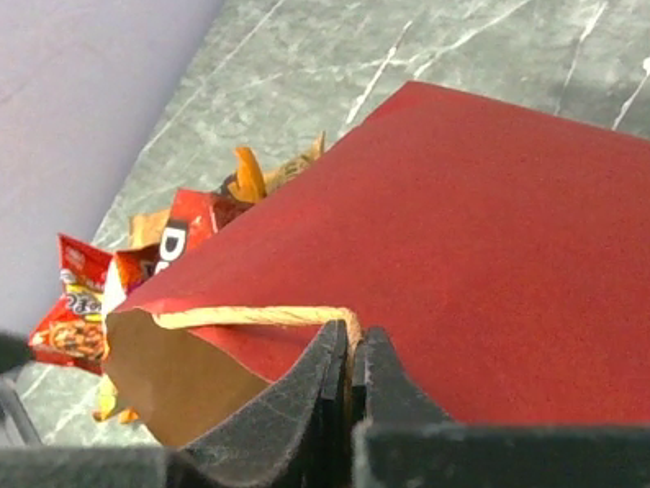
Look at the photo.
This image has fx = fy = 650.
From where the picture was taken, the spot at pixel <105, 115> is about 77.7 centimeters away.
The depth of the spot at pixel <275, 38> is 68.5 centimeters.
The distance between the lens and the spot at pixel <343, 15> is 62.9 centimeters.
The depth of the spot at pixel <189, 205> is 49.8 centimeters.
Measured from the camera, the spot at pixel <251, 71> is 69.5 centimeters away.
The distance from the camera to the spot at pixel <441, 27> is 54.6 centimeters.
